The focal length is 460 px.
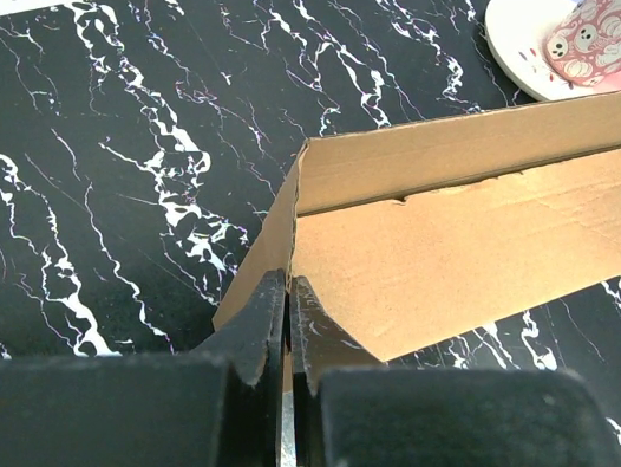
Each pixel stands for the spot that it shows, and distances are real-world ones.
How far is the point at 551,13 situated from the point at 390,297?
588mm

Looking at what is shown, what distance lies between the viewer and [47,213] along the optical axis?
0.335 meters

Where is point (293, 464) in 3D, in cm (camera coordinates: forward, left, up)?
(6.1, 0.2, -3.1)

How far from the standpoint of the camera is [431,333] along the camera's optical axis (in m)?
0.183

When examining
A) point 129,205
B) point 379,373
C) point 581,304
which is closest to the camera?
point 379,373

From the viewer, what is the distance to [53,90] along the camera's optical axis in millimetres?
378

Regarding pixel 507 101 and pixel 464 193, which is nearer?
pixel 464 193

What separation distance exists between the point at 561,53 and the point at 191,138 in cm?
44.0

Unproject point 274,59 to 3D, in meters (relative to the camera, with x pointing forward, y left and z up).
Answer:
(0.457, 0.036, 0.174)

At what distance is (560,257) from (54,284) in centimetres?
31.5

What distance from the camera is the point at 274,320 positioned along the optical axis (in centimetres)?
10.3

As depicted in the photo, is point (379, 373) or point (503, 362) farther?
point (503, 362)

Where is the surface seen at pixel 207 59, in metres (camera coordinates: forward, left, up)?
(0.434, 0.099, 0.166)

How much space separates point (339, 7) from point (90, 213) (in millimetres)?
357

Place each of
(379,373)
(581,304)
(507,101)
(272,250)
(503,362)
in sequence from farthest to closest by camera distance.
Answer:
(507,101), (581,304), (503,362), (272,250), (379,373)

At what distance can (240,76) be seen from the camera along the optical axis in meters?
0.437

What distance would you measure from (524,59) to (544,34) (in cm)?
6.2

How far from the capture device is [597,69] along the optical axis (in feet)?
1.730

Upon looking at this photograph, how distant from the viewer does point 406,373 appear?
34 millimetres

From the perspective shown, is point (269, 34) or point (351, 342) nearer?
point (351, 342)

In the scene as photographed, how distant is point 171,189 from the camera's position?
37.0cm

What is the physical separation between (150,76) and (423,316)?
1.121 feet

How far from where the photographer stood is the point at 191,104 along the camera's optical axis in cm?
40.9
